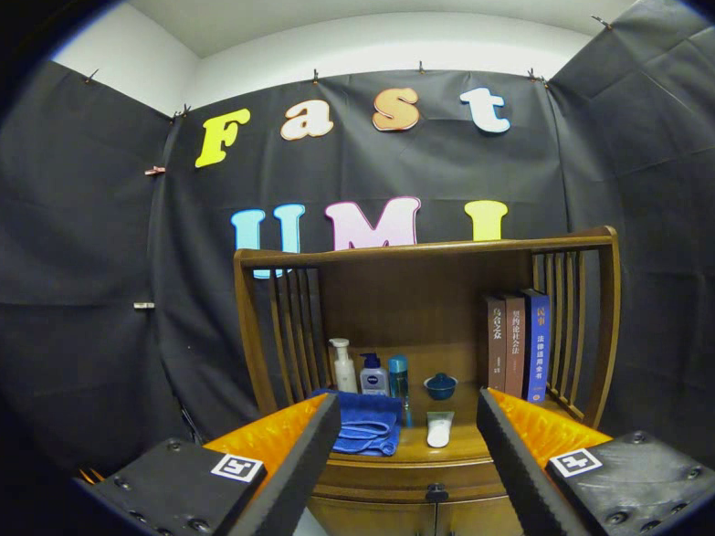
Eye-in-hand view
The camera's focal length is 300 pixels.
[request] how far away is the spot at [194, 324] from the camera in this shot
Answer in cm. No need to be exact. Say it as you would aloud.
[reply] One hundred fifteen centimetres.
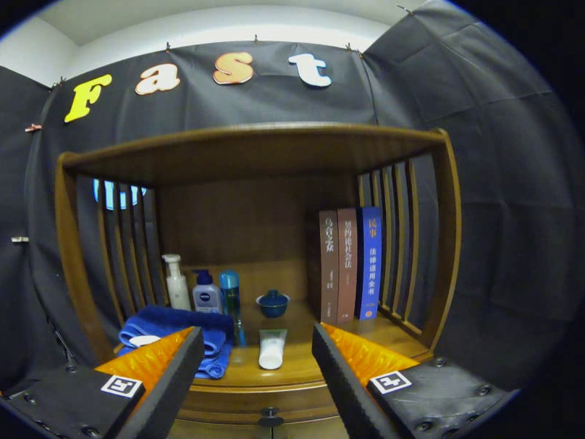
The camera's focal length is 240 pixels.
[request] how far away is the white tube at [272, 348] from the camera in this shot
Answer in cm. No need to be exact. Say it as you would aloud.
[reply] Thirty-four centimetres.
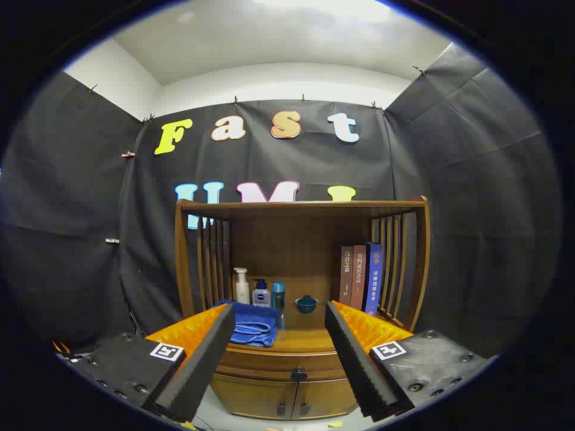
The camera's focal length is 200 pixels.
[request] how far away is the shut drawer at [282, 363] from the camera in this shot
Answer in cm. No need to be exact. Say it as you would aloud.
[reply] Thirty-two centimetres.
